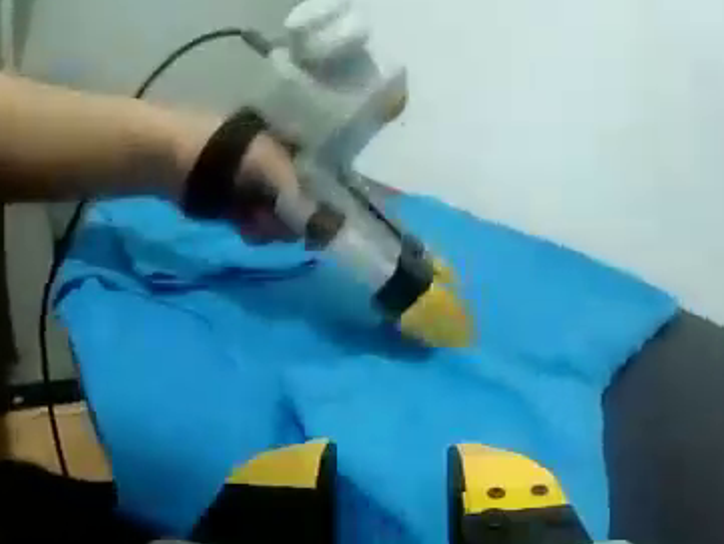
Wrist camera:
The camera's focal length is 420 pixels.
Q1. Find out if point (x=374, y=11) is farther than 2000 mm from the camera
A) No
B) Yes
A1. A

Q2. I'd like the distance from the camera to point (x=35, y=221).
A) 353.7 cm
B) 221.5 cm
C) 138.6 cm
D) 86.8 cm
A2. D

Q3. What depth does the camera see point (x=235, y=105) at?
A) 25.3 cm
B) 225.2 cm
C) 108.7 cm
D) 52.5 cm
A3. C

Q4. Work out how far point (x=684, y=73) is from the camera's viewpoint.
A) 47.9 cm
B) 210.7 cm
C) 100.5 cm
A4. A

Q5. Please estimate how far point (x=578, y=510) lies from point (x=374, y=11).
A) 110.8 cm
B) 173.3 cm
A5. A

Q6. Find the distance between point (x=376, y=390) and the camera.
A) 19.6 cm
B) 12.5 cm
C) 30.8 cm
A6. A

